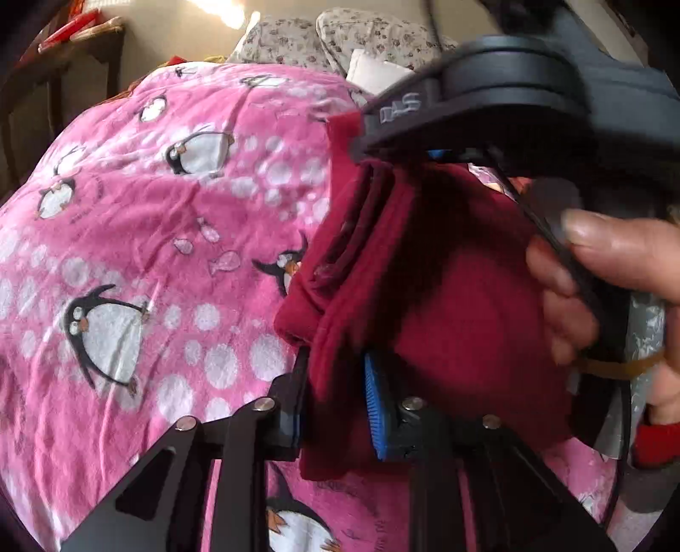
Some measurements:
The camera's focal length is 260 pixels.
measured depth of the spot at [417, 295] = 125 mm
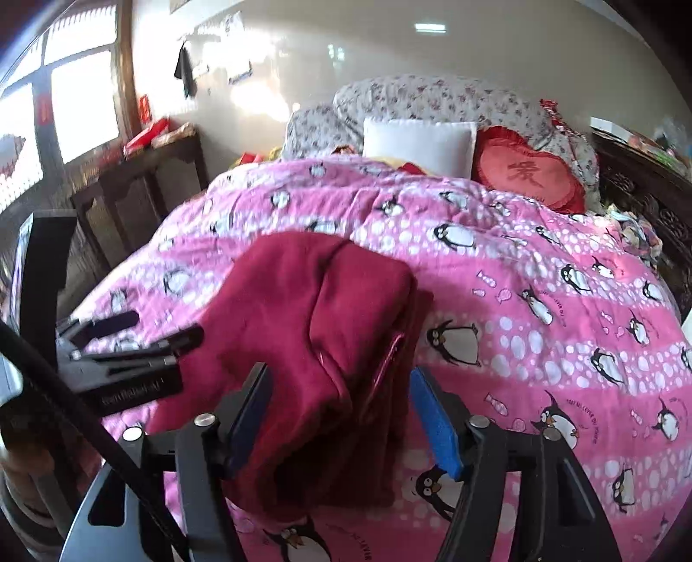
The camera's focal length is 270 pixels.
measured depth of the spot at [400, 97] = 774 mm
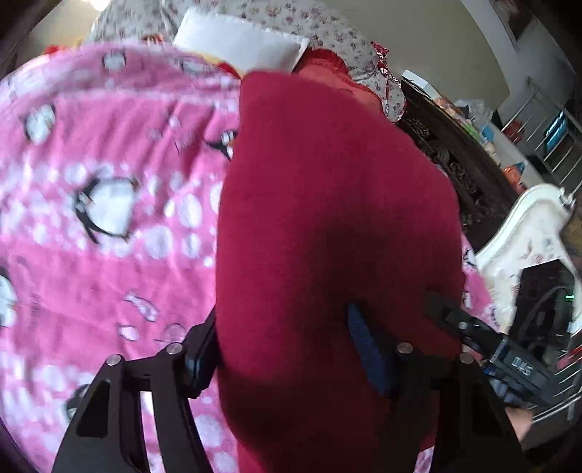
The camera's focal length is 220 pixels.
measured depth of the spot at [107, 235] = 106 mm
